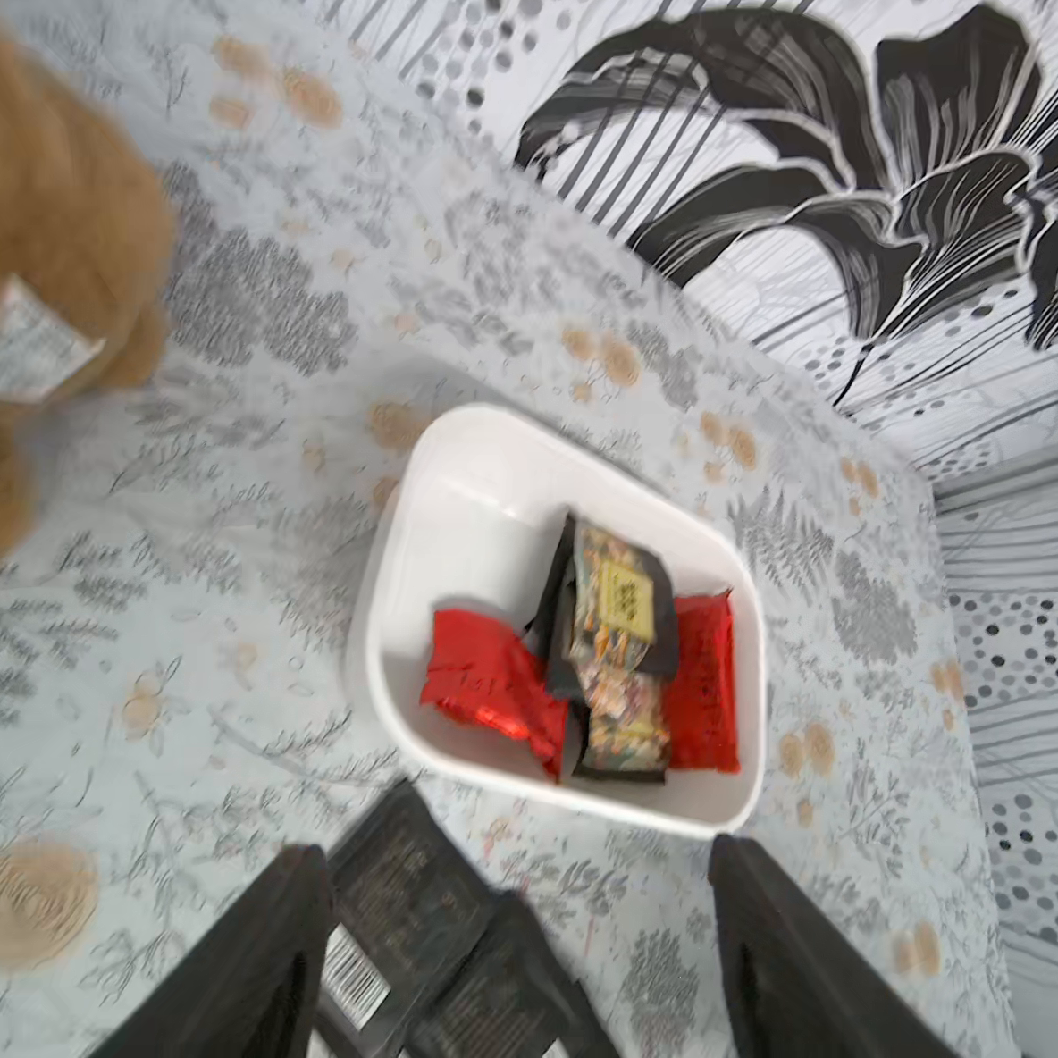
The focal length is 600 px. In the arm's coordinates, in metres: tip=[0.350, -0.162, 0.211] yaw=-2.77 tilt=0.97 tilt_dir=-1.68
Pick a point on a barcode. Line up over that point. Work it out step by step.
Barcode: at (358, 988)
Going straight down, the gripper lands at: (238, 804)
Gap right in the picture ≈ 0.056 m
Gap up in the picture ≈ -0.069 m
Picture right, in the arm's axes = (cos(yaw), sin(yaw)) = (cos(-2.77), sin(-2.77)) = (-0.932, -0.363)
Picture up, in the arm's axes = (-sin(yaw), cos(yaw)) = (0.363, -0.932)
Move = gap right × picture right + gap up × picture up = 0.056 × (-0.932, -0.363) + (-0.069) × (0.363, -0.932) = (-0.077, 0.044) m
New position = tip + move = (0.350, -0.162) + (-0.077, 0.044) = (0.273, -0.118) m
Distance to move = √((-0.077)² + 0.044²) = 0.089 m
Lined up before moving (within 0.02 m)? 0.089 ≥ 0.02, so no
